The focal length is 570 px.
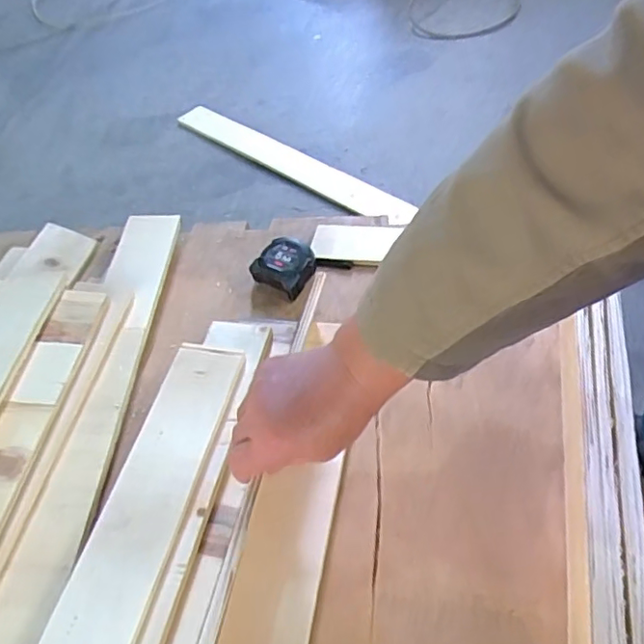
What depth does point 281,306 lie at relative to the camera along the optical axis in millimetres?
673

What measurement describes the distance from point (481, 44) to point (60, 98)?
1.060m

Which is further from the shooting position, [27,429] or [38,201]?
[38,201]

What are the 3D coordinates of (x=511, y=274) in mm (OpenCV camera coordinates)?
(110, -28, 331)

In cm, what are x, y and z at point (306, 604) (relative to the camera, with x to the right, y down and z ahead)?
(-1.3, 22.5, 45.5)

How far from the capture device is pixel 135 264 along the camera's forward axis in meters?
0.695

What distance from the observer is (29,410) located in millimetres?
559

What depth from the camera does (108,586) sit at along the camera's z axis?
0.454m

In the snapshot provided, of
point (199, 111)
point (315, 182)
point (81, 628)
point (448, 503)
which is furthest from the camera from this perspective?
point (199, 111)

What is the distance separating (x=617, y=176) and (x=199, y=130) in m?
1.125

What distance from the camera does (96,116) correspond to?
4.465 feet

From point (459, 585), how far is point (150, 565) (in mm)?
251

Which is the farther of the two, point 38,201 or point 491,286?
point 38,201

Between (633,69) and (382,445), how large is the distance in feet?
1.213

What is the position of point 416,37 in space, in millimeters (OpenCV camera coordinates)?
(251, -752, 1508)

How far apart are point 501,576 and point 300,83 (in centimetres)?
123.4

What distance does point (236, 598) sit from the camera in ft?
1.505

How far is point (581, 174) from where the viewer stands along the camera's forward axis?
0.948 ft

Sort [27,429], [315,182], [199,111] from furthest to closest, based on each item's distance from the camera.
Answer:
[199,111] → [315,182] → [27,429]

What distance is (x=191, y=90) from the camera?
1.387 meters

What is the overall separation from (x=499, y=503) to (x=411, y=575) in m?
0.097

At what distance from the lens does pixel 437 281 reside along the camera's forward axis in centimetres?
35.7

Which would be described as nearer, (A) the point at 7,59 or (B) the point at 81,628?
(B) the point at 81,628
